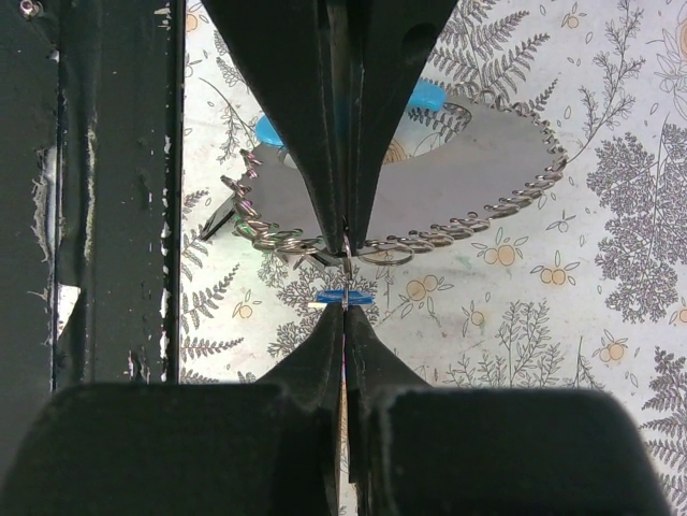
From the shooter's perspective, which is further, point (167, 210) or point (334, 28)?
point (167, 210)

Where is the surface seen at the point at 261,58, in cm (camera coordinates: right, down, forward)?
(-1.6, -3.9, 8.0)

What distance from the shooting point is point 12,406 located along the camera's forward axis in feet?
0.750

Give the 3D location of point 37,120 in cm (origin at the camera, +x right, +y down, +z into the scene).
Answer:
(-17.4, -8.0, 23.3)

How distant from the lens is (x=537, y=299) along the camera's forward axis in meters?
0.259

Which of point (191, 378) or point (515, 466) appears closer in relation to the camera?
point (515, 466)

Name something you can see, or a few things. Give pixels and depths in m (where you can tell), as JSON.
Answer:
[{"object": "blue key", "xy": [344, 296]}, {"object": "grey strap", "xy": [462, 183], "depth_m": 0.181}]

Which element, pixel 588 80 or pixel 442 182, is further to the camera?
pixel 588 80

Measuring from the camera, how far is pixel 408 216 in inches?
6.57

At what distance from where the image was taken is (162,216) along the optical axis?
241 millimetres

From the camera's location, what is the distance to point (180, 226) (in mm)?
243

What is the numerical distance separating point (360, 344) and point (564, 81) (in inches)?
9.74

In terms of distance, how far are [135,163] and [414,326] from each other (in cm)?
18.8

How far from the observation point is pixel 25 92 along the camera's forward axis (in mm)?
233

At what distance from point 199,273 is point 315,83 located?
17.9 centimetres

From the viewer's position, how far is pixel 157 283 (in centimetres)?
24.0

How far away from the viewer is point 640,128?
0.873 ft

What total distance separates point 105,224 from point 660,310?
0.343m
